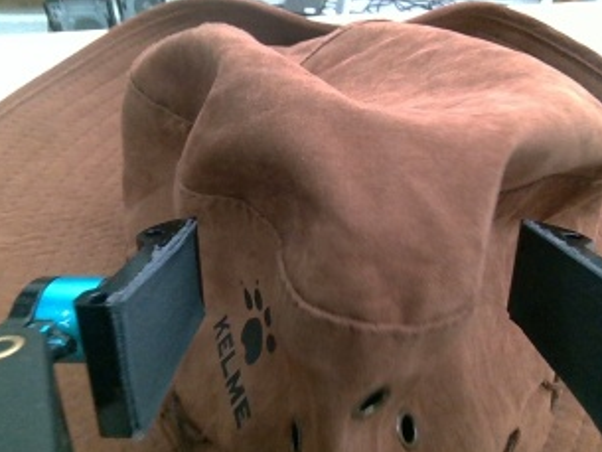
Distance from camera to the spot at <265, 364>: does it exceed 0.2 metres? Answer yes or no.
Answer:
no
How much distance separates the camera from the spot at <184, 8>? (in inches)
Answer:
9.0 inches or so.
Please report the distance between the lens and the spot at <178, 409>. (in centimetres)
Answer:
Approximately 12.7 centimetres.
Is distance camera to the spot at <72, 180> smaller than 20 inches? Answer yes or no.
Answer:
yes
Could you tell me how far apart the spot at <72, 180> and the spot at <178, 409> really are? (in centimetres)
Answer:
12.6 centimetres or so.
